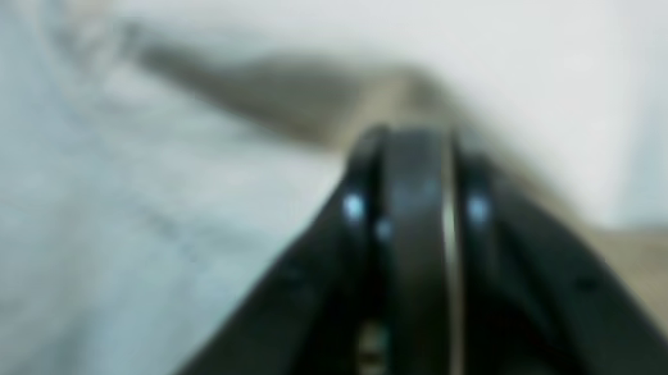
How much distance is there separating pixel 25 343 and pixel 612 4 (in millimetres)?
162

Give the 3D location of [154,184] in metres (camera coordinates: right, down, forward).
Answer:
(-0.041, 0.000, 0.174)

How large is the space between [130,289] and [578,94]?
0.117 m

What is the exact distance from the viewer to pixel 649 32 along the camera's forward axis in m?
0.168

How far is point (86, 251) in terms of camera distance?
6.80 inches

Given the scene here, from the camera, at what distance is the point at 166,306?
0.564 ft

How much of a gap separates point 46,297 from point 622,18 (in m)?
0.153

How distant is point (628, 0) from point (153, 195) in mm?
125

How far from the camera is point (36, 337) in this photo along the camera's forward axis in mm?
172

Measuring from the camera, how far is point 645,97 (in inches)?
6.55

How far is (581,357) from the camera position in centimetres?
6.8

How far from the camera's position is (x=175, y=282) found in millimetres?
172

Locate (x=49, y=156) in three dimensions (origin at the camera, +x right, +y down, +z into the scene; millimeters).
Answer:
(-64, -7, 175)

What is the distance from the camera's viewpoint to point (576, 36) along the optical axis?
0.557 ft

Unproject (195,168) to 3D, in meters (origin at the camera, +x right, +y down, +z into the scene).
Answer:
(-0.031, -0.004, 0.173)

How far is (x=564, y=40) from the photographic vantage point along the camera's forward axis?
17.0cm
